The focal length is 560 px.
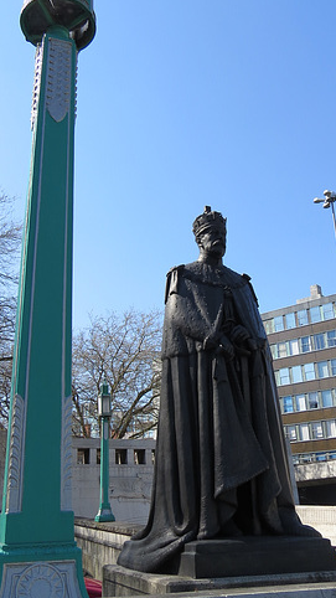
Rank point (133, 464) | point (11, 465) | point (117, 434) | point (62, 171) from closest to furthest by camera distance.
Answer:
point (11, 465), point (62, 171), point (133, 464), point (117, 434)

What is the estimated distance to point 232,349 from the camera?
4846mm

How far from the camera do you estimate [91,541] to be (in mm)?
11516

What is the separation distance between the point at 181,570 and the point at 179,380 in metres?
1.45

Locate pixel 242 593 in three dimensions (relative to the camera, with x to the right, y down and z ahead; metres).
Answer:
(0.43, 1.70, 3.32)

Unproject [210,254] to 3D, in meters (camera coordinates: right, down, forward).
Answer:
(0.41, -0.43, 5.55)

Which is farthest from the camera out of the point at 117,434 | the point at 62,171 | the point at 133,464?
the point at 117,434

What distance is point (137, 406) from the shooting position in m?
34.9

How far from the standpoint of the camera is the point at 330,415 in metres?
46.0

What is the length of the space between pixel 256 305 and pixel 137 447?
2410 centimetres

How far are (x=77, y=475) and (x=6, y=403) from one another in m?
9.32

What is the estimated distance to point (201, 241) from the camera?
5.65 meters

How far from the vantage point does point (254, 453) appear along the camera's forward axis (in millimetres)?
4528

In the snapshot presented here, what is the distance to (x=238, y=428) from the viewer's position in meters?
4.58

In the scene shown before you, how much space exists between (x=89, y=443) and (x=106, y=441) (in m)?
11.7

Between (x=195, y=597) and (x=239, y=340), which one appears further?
(x=239, y=340)

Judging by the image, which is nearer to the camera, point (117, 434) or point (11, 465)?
point (11, 465)

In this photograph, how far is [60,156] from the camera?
3.57 metres

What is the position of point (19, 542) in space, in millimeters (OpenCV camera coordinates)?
(-737, 1206, 2813)

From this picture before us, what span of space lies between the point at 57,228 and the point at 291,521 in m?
3.08

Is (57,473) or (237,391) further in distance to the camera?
(237,391)

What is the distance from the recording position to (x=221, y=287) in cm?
525

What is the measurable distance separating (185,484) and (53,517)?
179 cm
